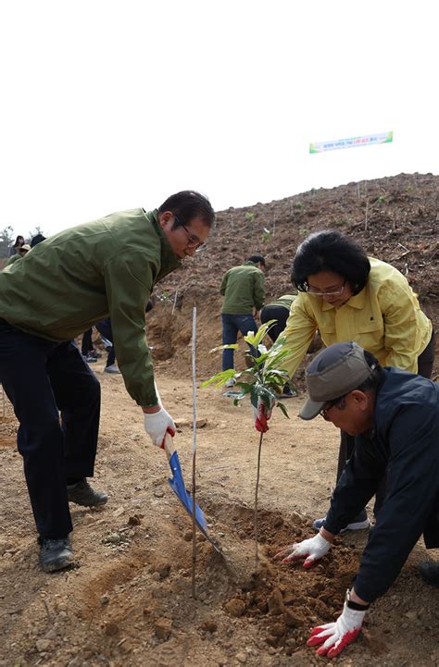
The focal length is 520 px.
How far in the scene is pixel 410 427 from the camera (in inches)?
70.2

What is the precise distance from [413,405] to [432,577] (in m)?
1.06

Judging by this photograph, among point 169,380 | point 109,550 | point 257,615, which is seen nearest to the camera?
point 257,615

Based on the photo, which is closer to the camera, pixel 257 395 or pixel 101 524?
pixel 257 395

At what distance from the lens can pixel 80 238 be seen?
233 cm

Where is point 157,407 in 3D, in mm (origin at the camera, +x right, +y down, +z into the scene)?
(-292, 351, 2451)

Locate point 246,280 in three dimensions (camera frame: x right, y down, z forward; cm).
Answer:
(37, -71, 701)

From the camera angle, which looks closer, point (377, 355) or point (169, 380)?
point (377, 355)

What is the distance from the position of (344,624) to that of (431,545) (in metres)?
0.56

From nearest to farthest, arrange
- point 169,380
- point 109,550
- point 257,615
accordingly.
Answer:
point 257,615 → point 109,550 → point 169,380

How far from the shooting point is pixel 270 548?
2725mm

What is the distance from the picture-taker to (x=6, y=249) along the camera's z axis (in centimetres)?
4316

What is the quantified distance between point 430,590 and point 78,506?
2047mm

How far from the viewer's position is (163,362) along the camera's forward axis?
9734 mm

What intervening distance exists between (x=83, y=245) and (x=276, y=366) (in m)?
1.06

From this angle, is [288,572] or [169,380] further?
[169,380]

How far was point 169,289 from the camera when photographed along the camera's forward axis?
1196 centimetres

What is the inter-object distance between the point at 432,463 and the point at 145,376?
1.24m

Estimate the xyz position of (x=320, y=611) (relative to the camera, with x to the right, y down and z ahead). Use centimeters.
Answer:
(43, 119, 221)

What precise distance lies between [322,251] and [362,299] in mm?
351

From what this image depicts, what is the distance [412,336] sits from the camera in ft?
8.29

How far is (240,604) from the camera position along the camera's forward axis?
2256mm

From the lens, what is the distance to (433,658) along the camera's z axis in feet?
6.33
